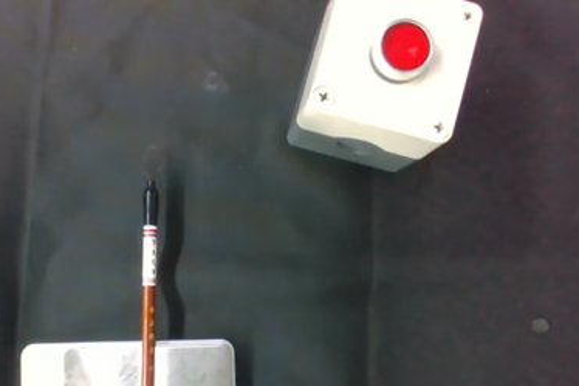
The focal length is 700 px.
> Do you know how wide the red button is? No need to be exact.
2 centimeters
